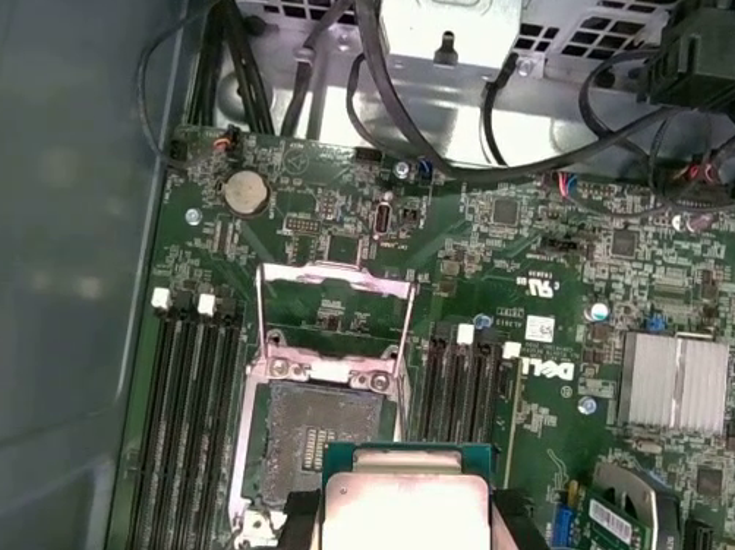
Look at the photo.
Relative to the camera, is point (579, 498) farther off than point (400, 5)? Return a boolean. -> true
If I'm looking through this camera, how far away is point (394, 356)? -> roughly 270 millimeters
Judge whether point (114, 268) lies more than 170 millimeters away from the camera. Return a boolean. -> true
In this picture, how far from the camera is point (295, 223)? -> roughly 275 millimeters
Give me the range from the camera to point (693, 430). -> roughly 267 millimeters
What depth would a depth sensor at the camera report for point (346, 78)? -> roughly 296 millimeters
